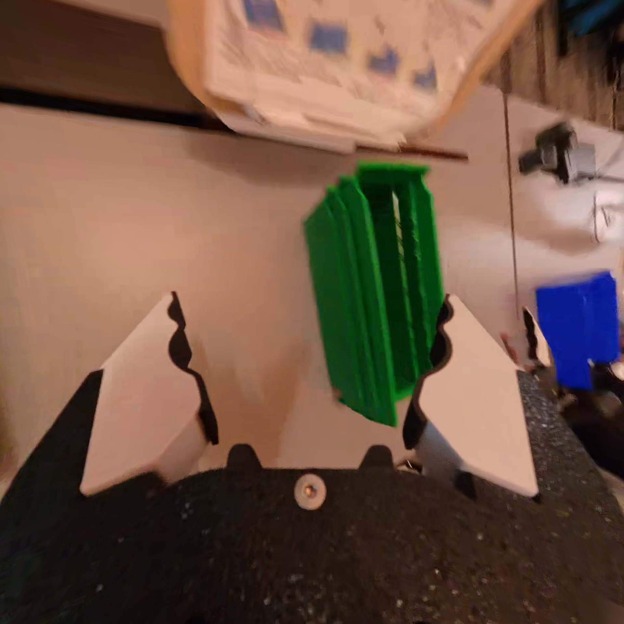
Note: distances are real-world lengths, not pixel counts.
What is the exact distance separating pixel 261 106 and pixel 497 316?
0.67m

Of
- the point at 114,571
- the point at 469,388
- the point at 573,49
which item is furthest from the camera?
the point at 573,49

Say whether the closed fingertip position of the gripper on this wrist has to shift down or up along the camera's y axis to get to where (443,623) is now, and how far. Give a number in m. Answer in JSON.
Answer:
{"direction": "down", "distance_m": 0.058}

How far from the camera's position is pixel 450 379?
0.08 metres

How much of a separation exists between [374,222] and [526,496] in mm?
370

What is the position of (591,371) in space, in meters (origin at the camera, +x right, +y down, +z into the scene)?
(0.870, 0.185, 0.814)

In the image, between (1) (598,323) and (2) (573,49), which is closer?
(1) (598,323)

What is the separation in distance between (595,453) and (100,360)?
129.9 centimetres

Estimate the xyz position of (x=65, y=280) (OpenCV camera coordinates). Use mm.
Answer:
(-262, -33, 278)

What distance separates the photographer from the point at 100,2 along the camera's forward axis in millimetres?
286

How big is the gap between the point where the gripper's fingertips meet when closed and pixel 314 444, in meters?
0.35

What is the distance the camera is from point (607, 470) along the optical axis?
832mm

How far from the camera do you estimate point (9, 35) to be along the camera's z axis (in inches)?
10.04

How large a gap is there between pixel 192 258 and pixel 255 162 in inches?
6.35

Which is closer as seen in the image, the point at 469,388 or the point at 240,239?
the point at 469,388

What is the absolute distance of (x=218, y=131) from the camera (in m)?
0.34

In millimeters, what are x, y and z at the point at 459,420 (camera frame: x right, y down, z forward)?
(38, 28, 68)

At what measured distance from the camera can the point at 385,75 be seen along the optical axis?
0.28m

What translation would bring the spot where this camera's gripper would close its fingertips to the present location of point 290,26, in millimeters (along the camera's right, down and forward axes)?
(-18, -224, 66)

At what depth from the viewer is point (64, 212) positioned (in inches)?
10.89

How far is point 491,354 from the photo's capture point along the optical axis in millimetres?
88

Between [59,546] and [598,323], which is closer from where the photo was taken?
[59,546]

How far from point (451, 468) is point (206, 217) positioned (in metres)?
0.36

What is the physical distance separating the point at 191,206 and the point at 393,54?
0.897 ft

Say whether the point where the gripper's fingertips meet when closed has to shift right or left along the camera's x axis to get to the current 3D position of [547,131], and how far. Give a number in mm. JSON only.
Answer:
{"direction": "right", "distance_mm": 580}

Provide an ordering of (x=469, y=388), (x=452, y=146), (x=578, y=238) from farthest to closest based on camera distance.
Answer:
(x=578, y=238) > (x=452, y=146) > (x=469, y=388)

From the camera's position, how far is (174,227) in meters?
0.32
